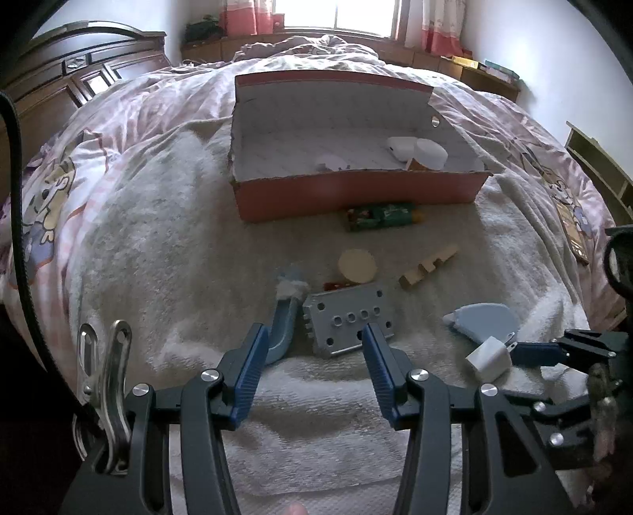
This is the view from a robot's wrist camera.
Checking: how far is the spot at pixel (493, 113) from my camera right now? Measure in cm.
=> 48.1 centimetres
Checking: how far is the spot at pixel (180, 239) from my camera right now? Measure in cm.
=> 19.3 centimetres
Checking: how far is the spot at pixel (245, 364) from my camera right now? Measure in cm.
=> 8.8 centimetres
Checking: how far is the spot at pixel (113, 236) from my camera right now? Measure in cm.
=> 17.6 centimetres
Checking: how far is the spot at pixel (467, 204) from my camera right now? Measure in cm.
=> 25.1 centimetres
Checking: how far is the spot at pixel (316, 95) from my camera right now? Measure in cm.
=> 25.7 centimetres
